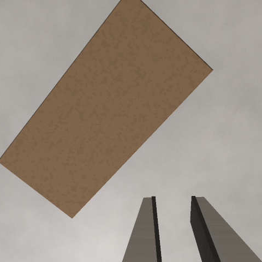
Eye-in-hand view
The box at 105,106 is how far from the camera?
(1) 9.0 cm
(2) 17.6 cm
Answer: (2) 17.6 cm
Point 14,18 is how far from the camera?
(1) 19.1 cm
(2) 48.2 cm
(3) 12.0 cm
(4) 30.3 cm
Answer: (1) 19.1 cm
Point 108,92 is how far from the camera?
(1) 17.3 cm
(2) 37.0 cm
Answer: (1) 17.3 cm
